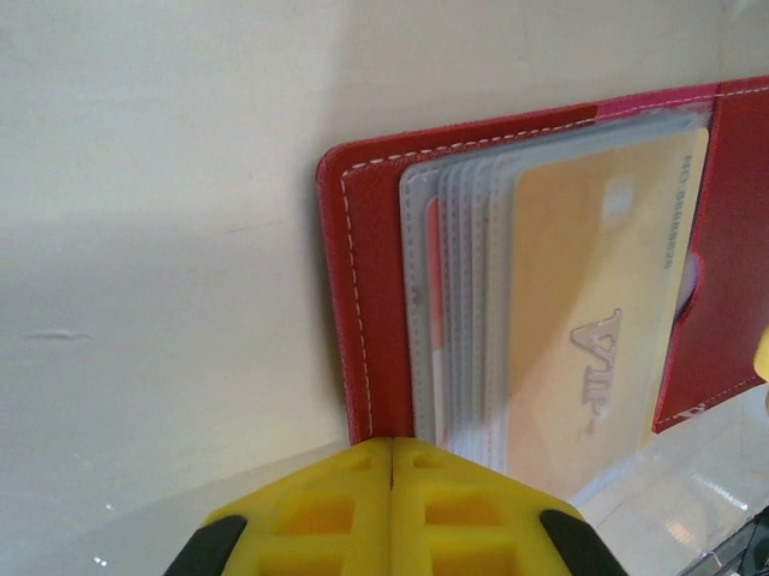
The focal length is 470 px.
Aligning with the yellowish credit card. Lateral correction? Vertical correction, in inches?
right 1.6 inches, then up 1.7 inches

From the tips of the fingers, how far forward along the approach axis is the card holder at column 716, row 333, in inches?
2.0 inches

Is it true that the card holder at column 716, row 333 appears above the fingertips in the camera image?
yes

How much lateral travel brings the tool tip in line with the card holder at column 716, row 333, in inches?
right 3.8 inches

